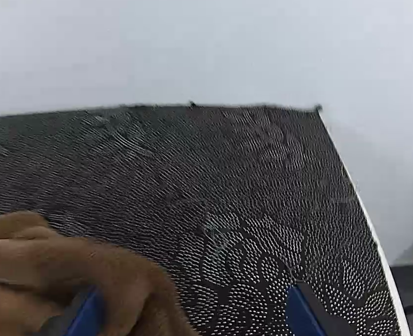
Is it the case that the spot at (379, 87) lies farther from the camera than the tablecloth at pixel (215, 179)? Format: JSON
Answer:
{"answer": true}
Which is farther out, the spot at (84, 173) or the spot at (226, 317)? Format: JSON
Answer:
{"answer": "spot at (84, 173)"}
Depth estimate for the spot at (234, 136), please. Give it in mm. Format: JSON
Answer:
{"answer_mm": 307}
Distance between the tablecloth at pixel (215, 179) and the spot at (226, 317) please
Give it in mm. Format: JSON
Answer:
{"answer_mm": 121}
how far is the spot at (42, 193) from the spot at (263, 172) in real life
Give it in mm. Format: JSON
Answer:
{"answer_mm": 196}
